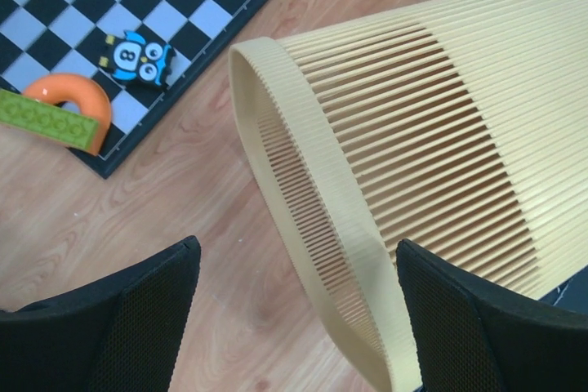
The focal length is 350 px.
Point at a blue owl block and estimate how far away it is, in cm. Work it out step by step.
Location: (137, 60)
Edge pixels: (106, 51), (169, 68)
Size in pixels = sqrt((169 - 106)^2 + (68 - 51)^2) = 65 px
Physical size: about 6.7 cm
Depth = focal length * physical size / size in pixels = 350 * 6.7 / 65 = 36.1 cm
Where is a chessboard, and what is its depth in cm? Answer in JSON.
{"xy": [19, 40], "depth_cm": 37.8}
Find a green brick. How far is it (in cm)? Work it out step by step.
Location: (16, 110)
Edge pixels: (38, 134), (48, 104)
Size in pixels = sqrt((48 - 38)^2 + (134 - 104)^2) = 32 px
Physical size: about 3.1 cm
Depth = focal length * physical size / size in pixels = 350 * 3.1 / 32 = 33.9 cm
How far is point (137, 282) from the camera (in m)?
0.093
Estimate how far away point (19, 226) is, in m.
0.382
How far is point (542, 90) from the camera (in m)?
0.194
